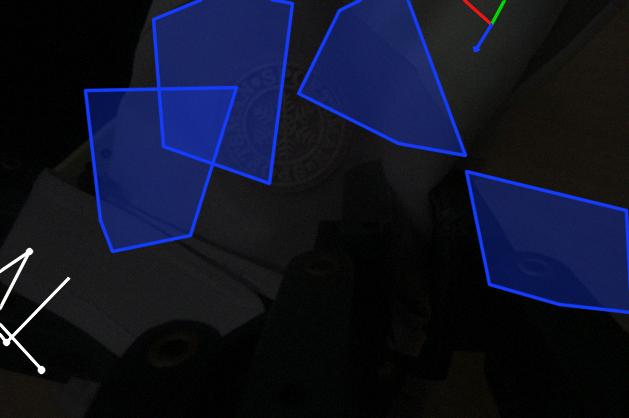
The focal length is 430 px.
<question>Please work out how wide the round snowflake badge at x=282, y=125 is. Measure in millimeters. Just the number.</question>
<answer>30</answer>
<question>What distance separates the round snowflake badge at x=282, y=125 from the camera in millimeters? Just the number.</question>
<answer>102</answer>
